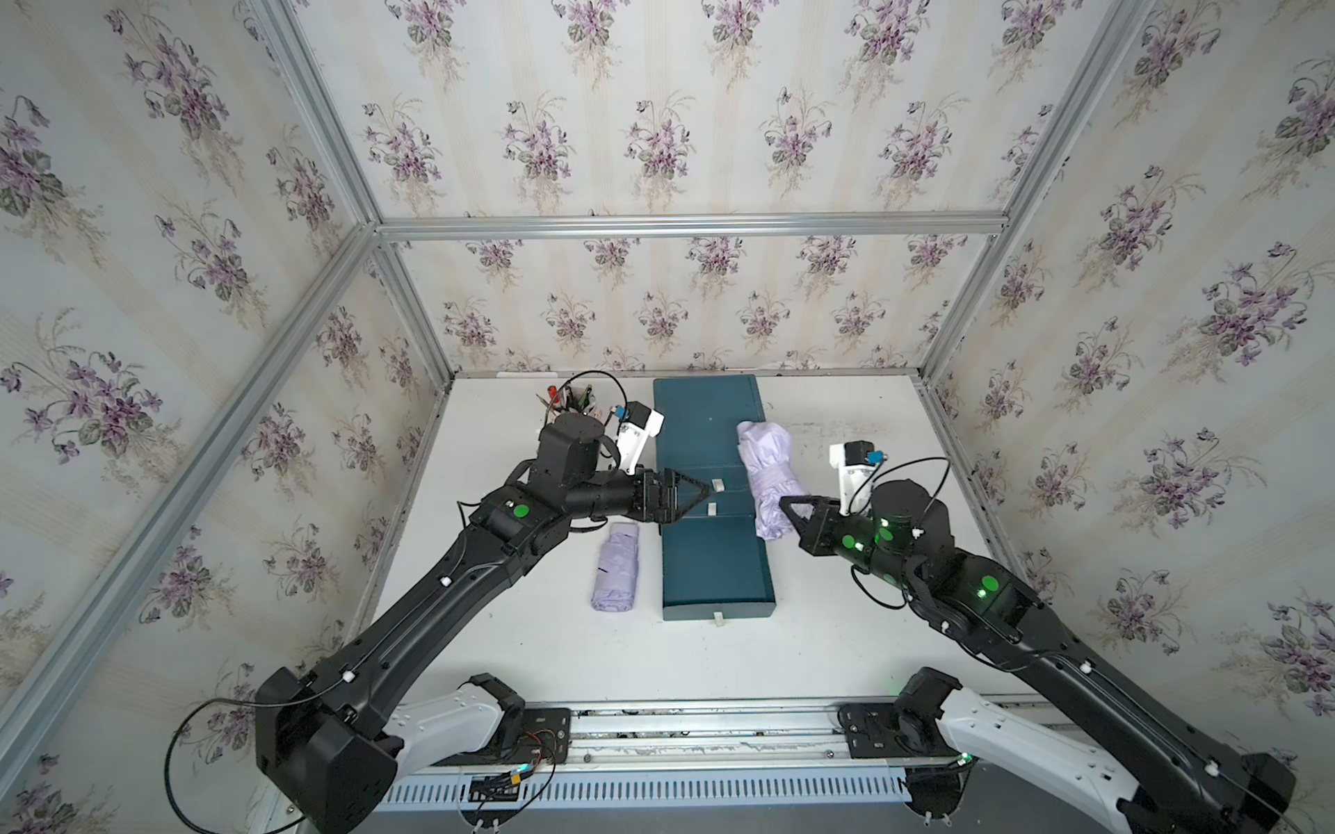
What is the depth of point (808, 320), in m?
1.177
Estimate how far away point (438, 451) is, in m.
1.099
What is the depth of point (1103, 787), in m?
0.487
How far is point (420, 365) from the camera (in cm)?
117.6
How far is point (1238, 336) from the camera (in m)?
0.638
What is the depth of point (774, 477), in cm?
71.8
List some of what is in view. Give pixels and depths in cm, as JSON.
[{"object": "aluminium rail beam", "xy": [757, 736], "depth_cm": 76.1}]
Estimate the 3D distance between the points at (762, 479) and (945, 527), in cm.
26.1
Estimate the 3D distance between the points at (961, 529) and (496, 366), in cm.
108.5
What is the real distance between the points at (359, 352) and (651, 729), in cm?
82.9
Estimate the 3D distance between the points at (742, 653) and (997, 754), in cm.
35.6
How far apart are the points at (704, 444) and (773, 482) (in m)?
0.150
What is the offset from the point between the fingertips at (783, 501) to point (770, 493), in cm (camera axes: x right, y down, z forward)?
-1.9, -1.2, 0.1
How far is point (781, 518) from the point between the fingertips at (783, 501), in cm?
2.9
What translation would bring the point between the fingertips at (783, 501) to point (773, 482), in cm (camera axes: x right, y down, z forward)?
-1.5, -2.6, 0.0
